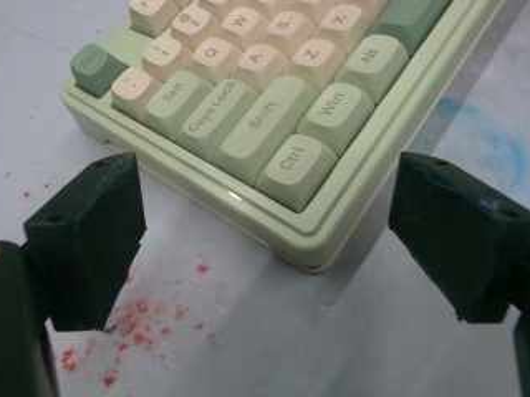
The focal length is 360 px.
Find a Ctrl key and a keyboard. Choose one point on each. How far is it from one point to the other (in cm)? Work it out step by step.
Ctrl key: at (293, 176), depth ≈ 10.9 cm
Keyboard: at (267, 96), depth ≈ 12.5 cm
Difference across the image ≈ 3.0 cm
Depth difference = 12.5 − 10.9 = 1.6 cm
Total distance = √(difference across the image² + depth difference²) = √(3.0² + 1.6²) = 3.4 cm
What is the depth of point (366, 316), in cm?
11.2
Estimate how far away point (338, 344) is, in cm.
11.0
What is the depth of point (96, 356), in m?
0.13
